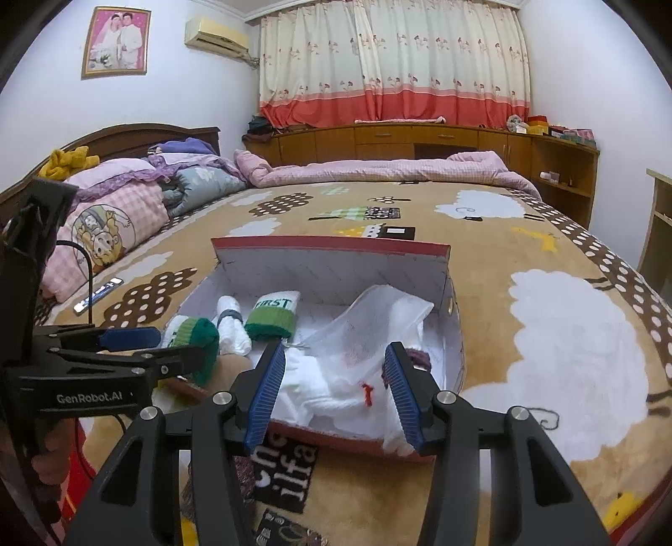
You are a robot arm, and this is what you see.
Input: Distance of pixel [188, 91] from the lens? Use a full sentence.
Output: The distance between the lens and pixel [188, 91] is 1.44 m.
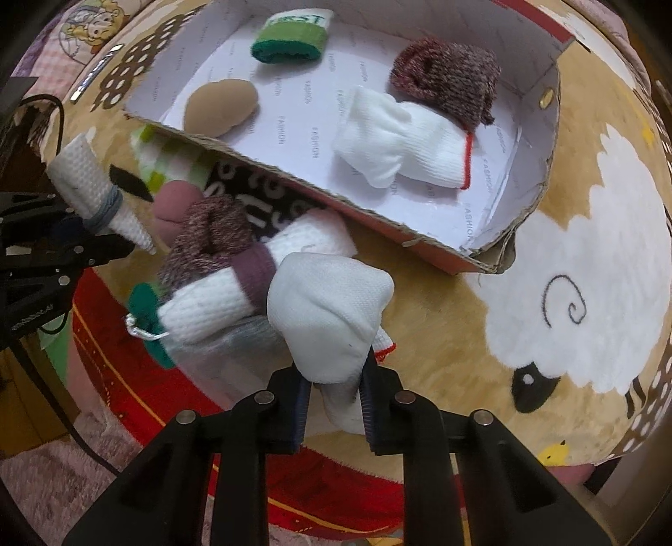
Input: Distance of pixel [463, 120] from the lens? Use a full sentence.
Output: The distance between the lens and pixel [463, 120] is 0.12 m.
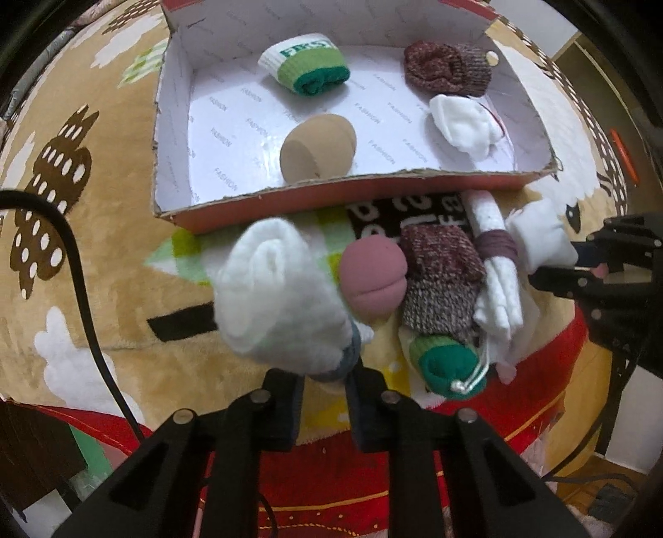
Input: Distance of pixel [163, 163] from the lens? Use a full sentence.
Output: The distance between the lens and pixel [163, 163] is 0.11 m.
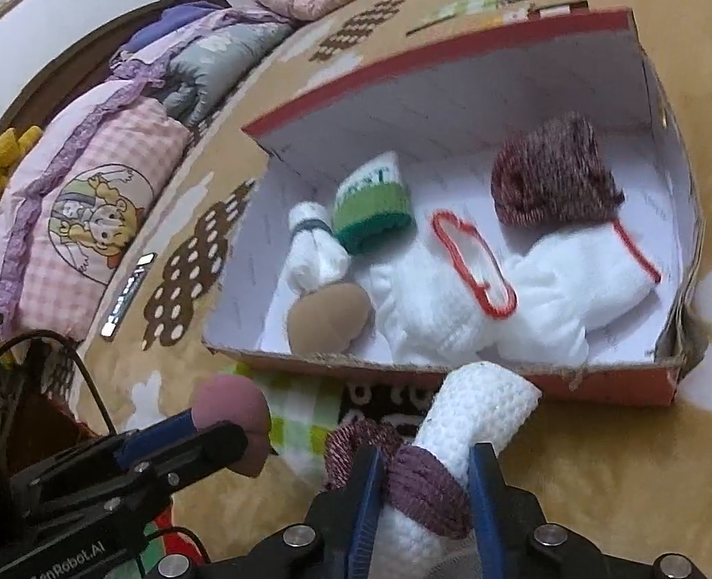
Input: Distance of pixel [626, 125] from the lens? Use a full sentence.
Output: The distance between the lens and pixel [626, 125] is 0.20 m.
